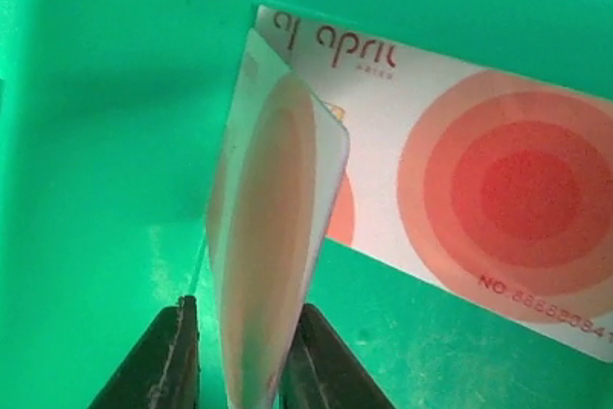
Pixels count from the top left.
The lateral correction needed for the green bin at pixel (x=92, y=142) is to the left.
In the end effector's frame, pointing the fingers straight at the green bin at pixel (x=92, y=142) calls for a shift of 27 mm left and 22 mm up.
